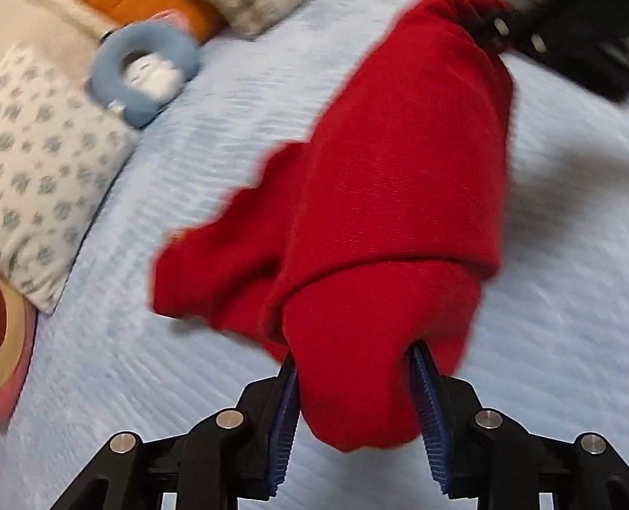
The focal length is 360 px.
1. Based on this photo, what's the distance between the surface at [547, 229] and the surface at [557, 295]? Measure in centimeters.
6.8 centimeters
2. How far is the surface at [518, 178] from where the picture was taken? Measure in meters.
0.331 meters
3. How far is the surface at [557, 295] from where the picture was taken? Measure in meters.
0.268 meters
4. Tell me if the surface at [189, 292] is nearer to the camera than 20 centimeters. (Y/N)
N
